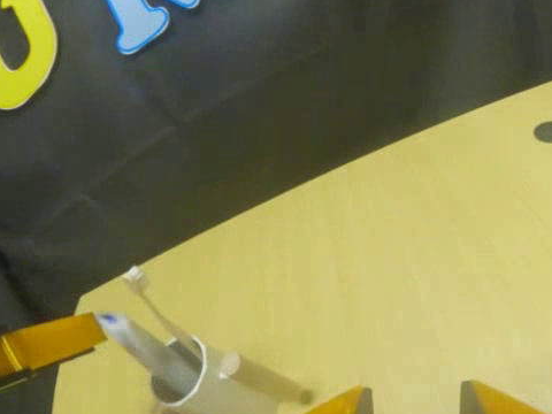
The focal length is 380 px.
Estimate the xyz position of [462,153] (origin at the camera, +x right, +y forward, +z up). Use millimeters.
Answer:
(258, 466, 89)

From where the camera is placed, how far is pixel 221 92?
2.024 feet

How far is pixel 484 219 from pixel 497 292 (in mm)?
109

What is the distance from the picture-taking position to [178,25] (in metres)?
0.549

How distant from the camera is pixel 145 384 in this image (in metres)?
0.447

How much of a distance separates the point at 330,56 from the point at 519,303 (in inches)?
19.52

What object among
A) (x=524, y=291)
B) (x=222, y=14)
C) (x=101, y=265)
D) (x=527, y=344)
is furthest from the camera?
(x=101, y=265)

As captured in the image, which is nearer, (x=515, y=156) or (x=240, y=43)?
(x=515, y=156)

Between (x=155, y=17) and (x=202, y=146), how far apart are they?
28.8 centimetres

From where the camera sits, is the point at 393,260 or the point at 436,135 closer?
the point at 393,260

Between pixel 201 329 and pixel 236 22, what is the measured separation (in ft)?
1.705

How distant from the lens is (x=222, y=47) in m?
0.567

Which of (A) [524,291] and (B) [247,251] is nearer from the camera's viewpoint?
(A) [524,291]

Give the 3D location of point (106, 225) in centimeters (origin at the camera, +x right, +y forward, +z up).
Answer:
(-42.0, 83.1, -4.5)

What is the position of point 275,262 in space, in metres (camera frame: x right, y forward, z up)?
(-0.003, 0.506, -0.086)

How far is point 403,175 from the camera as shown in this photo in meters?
0.503

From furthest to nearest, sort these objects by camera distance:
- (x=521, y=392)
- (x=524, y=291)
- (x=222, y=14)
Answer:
(x=222, y=14) > (x=524, y=291) > (x=521, y=392)

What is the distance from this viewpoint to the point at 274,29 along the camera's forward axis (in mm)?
538

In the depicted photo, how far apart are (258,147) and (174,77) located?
217 mm

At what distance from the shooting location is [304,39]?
1.779ft

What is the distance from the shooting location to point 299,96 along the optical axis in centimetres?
60.3

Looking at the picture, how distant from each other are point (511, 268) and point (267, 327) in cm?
28.1

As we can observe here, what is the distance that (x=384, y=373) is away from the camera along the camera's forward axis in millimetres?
286
